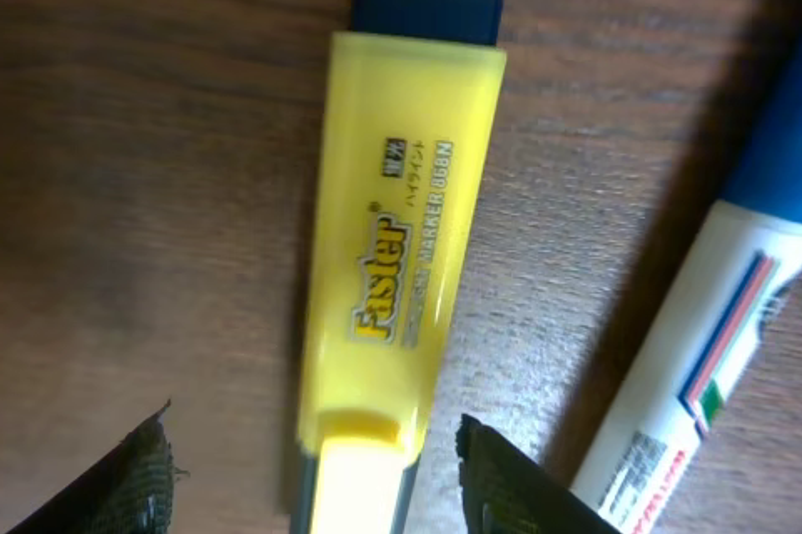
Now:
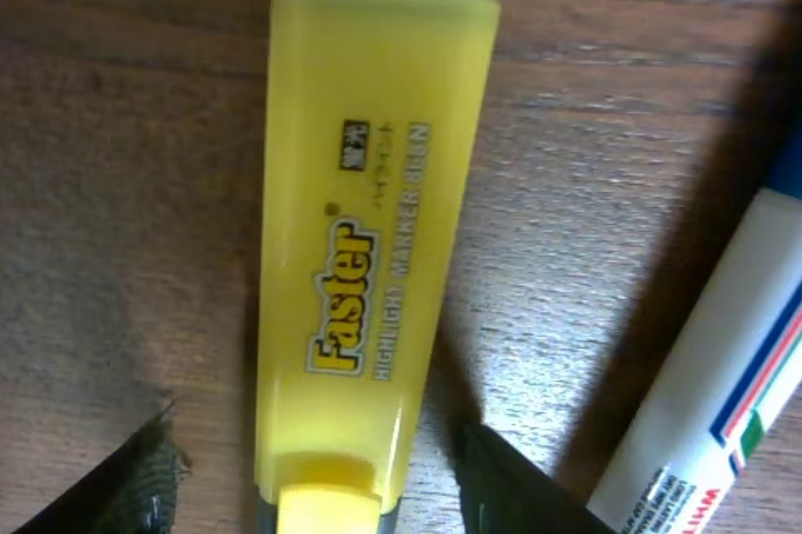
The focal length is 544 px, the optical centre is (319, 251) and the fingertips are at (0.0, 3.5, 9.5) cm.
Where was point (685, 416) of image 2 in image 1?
[657, 386]
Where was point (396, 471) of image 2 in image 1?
[418, 429]
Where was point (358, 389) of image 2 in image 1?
[389, 355]
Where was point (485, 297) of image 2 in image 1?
[493, 287]
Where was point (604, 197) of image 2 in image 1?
[590, 205]
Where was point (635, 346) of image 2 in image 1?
[617, 331]
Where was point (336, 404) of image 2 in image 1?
[370, 368]
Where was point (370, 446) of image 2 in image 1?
[397, 406]
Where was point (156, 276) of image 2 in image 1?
[222, 262]
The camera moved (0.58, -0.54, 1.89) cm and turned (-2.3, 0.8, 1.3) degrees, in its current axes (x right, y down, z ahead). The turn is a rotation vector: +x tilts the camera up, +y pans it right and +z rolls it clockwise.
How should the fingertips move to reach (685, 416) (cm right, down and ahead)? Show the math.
Match in image 1: (657, 386)
Lens distortion: small
Corrected for the turn = (657, 386) rotated by (2.3, -0.8, -1.3) degrees = (646, 355)
Shift in y = 355 - 416 = -61 px
Pixels from centre = 355 - 251 = 104 px
Depth = (focal length × move down - pixels from centre × move ahead) / shift = (544 × (-0.54) - 104 × 1.89) / (-61) = (-293.76 - 196.56) / (-61) = -490.32 / (-61) = 8.0 cm
Right of the camera = (x - centre x) × depth / focal length = (685 - 319) × 8.0 / 544 = 5.4 cm
Down from the camera = (y - centre y) × depth / focal length = (416 - 251) × 8.0 / 544 = 2.4 cm
Offset = (right, down, depth) - fingertips = (5.4, 2.4, 8.0) - (0.0, 3.5, 9.5) = (5.4, -1.1, -1.5) cm
Between the fingers? no
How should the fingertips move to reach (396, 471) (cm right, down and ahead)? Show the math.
Match in image 1: (418, 429)
Lens distortion: small
Corrected for the turn = (418, 429) rotated by (2.3, -0.8, -1.3) degrees = (413, 403)
Shift in y = 403 - 471 = -68 px
Pixels from centre = 403 - 251 = 152 px
Depth = (focal length × move down - pixels from centre × move ahead) / shift = (544 × (-0.54) - 152 × 1.89) / (-68) = (-293.76 - 287.28) / (-68) = -581.04 / (-68) = 8.5 cm
Right of the camera = (x - centre x) × depth / focal length = (396 - 319) × 8.5 / 544 = 1.2 cm
Down from the camera = (y - centre y) × depth / focal length = (471 - 251) × 8.5 / 544 = 3.4 cm
Offset = (right, down, depth) - fingertips = (1.2, 3.4, 8.5) - (0.0, 3.5, 9.5) = (1.2, -0.1, -1.0) cm
Between the fingers? yes
